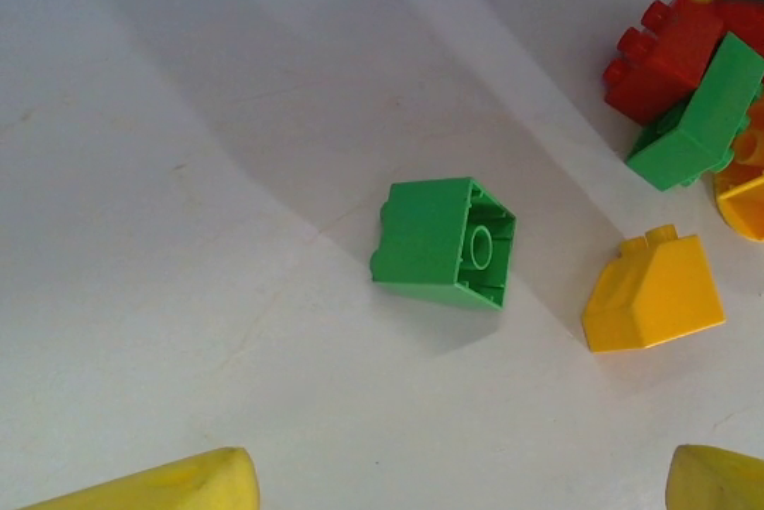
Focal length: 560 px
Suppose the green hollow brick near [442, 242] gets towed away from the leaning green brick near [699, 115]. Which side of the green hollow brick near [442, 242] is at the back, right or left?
Right
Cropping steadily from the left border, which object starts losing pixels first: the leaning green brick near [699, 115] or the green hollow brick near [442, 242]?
The green hollow brick
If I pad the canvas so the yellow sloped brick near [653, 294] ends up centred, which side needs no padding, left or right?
Left
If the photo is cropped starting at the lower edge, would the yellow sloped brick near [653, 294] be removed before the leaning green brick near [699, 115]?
Yes
